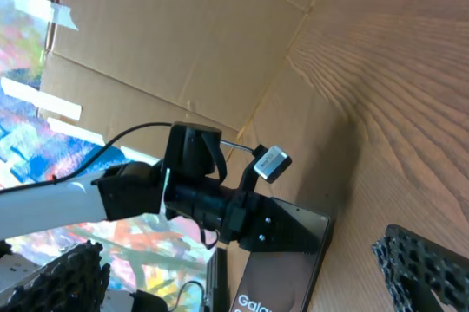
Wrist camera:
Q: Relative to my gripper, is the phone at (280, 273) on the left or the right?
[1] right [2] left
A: 1
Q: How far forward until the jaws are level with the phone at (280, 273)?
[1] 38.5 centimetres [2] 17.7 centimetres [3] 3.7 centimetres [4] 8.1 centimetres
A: 2
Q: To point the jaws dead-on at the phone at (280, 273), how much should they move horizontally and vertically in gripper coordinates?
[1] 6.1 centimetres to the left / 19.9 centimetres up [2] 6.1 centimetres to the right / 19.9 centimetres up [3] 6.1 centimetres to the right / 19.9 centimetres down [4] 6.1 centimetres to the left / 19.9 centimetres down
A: 3
